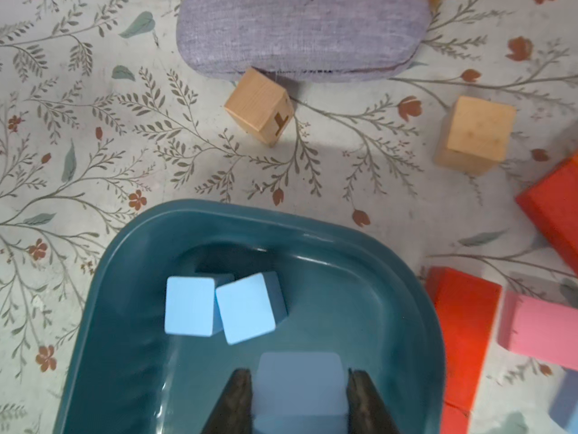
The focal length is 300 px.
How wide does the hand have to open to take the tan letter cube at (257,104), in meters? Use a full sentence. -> The tan letter cube at (257,104) measures 0.039 meters across.
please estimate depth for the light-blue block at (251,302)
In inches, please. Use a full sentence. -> The distance between the lens and the light-blue block at (251,302) is 6.7 inches.
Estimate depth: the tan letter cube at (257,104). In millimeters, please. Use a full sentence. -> The tan letter cube at (257,104) lies at roughly 187 millimeters from the camera.
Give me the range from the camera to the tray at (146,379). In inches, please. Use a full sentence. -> The distance from the camera to the tray at (146,379) is 7.3 inches.
